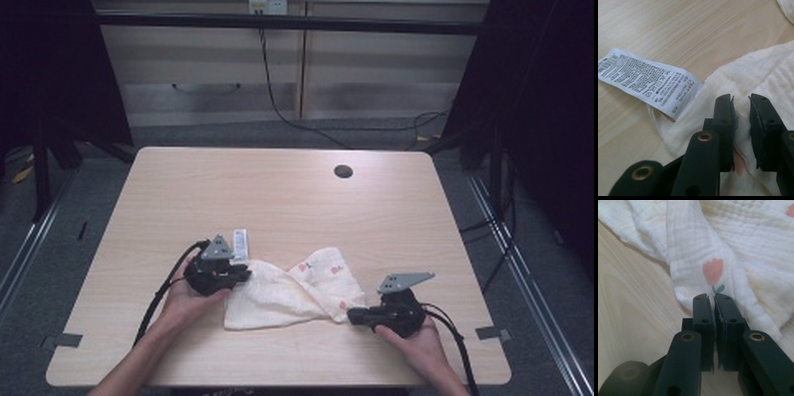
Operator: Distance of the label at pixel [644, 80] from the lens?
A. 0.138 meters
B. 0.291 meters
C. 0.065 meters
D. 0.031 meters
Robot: A. 0.138 meters
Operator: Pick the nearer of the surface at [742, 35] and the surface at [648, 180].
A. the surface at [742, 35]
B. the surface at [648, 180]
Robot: B. the surface at [648, 180]
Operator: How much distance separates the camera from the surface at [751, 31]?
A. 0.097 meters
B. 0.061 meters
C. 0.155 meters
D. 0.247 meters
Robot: C. 0.155 meters
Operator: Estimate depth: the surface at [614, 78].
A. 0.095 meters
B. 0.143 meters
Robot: B. 0.143 meters
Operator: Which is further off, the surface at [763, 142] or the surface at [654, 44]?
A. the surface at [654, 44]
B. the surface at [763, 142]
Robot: A. the surface at [654, 44]
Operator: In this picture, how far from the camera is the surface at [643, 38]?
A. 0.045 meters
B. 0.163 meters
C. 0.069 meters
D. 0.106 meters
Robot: B. 0.163 meters
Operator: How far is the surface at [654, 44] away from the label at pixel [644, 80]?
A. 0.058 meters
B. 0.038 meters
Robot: B. 0.038 meters
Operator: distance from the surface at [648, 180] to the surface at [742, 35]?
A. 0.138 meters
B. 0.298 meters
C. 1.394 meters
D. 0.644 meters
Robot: A. 0.138 meters
